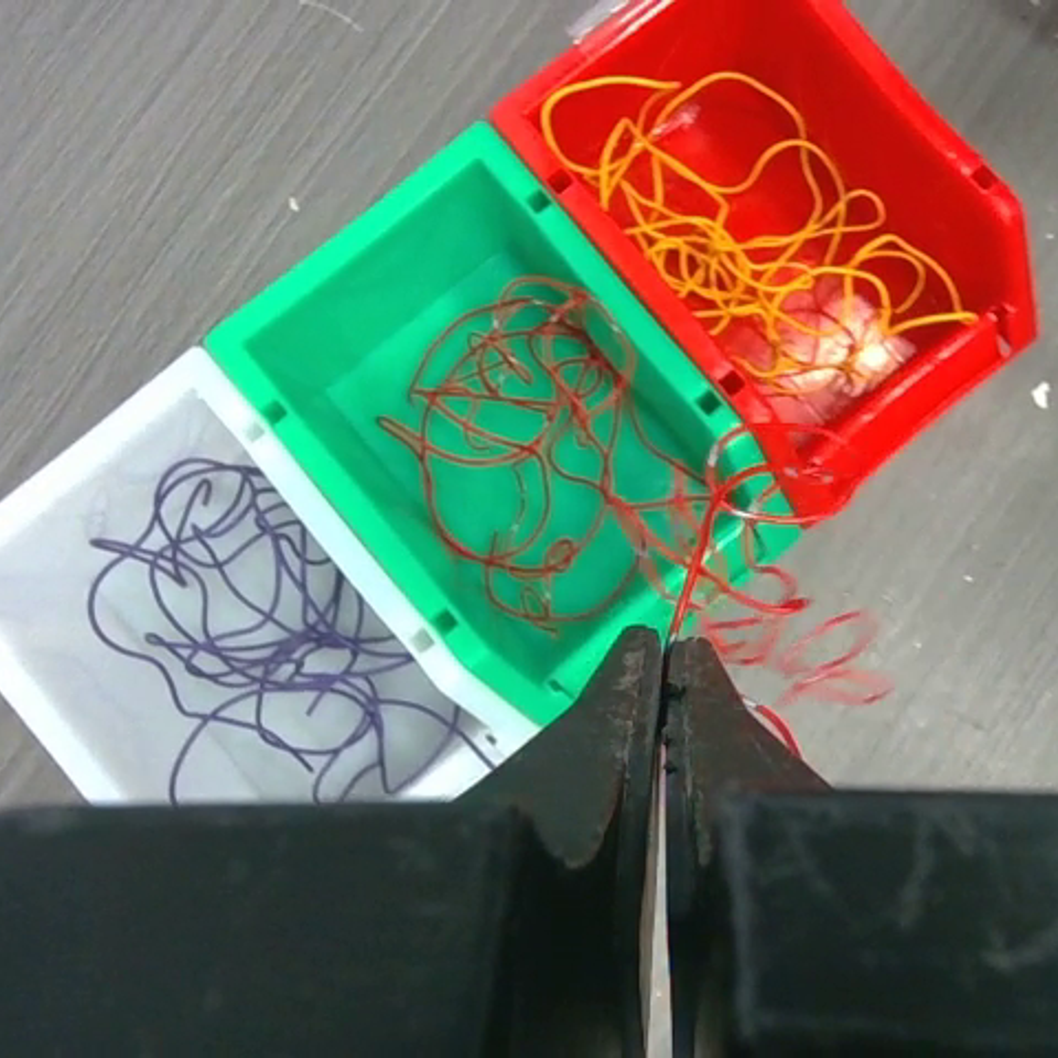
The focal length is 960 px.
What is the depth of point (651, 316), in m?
0.319
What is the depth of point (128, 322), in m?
0.391
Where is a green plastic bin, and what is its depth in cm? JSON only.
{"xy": [320, 347], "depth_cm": 35.4}
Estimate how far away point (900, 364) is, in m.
0.384
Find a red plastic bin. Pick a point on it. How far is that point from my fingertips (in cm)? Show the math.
Where the fingertips would meet: pixel (658, 649), depth ≈ 14.9 cm
Red plastic bin: pixel (787, 42), depth ≈ 34.7 cm
Ahead = object depth − fingertip depth = 34.7 − 14.9 = 19.8 cm
Right of the fingertips ≈ 4.4 cm
Down from the fingertips ≈ -19.8 cm
Straight-line distance = √(ahead² + right² + down²) = √(19.8² + 4.4² + (-19.8)²) = 28.3 cm
